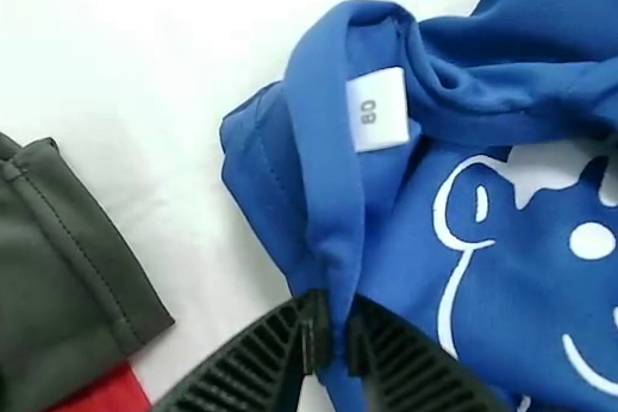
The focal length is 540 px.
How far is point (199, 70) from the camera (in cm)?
18.5
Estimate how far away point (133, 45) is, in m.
0.190
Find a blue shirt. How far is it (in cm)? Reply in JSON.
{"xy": [519, 218], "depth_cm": 15.4}
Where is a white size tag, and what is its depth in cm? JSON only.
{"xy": [379, 108], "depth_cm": 14.2}
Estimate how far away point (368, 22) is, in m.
0.142
